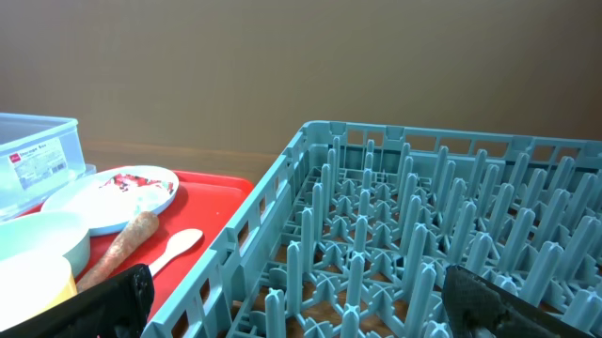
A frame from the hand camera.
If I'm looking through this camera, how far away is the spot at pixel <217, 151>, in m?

0.67 m

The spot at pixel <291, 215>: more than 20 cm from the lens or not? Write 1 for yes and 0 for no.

1

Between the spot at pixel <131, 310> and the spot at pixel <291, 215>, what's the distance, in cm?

35 cm

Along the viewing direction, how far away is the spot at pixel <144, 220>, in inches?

15 in

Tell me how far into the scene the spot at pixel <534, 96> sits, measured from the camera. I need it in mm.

519 mm

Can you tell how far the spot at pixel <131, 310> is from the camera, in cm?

8 cm

